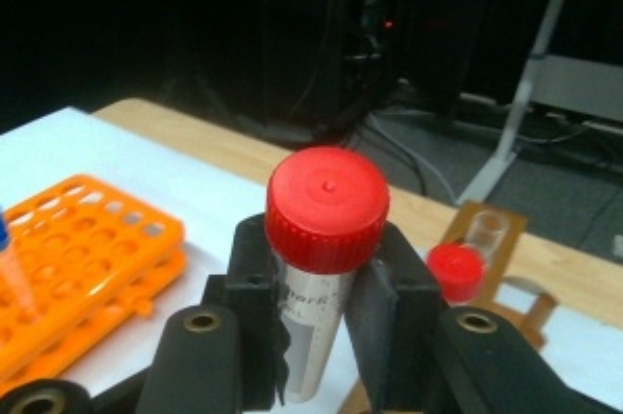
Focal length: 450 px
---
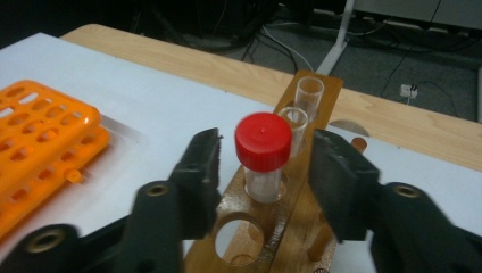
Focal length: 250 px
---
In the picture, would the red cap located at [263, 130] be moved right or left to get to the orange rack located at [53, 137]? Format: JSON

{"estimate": "left"}

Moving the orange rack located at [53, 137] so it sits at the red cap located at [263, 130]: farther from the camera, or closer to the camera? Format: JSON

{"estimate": "closer"}

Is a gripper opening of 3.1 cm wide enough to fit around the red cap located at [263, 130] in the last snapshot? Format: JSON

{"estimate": true}

